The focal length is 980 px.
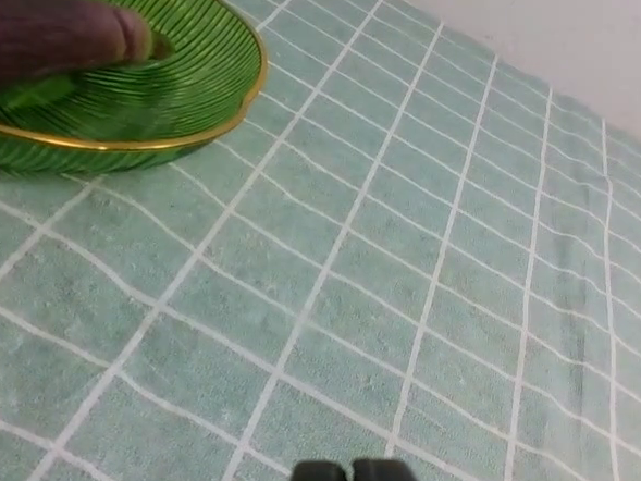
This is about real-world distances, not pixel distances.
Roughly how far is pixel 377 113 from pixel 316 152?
0.086 meters

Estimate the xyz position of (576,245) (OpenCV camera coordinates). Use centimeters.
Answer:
(14.5, 0.3, 56.1)

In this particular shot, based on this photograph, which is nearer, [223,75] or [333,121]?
[223,75]

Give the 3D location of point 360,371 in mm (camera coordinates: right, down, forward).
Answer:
(15, 50, 376)

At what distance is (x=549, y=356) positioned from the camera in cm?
45.3

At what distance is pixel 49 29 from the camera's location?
39.0 cm

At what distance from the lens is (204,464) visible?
30.2cm

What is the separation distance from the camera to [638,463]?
1.373 feet

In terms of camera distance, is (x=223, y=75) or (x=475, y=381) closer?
(x=475, y=381)

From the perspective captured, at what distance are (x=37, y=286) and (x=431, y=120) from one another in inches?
12.97

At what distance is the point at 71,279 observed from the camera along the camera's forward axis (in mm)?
336

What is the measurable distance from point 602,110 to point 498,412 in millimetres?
427

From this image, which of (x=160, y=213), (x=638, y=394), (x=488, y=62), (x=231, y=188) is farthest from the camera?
(x=488, y=62)

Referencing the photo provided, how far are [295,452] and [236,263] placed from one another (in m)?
0.094

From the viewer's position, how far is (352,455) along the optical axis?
33.7cm

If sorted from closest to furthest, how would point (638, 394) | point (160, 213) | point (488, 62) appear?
point (160, 213) < point (638, 394) < point (488, 62)

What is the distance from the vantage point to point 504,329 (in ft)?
1.483

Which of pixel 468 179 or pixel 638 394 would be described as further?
pixel 468 179

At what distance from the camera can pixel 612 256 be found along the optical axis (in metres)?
0.574

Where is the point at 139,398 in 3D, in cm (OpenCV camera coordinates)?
(-5.7, 5.0, 31.0)

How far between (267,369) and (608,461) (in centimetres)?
15.8

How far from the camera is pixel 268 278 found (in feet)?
1.294

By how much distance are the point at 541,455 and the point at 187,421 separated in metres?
0.153
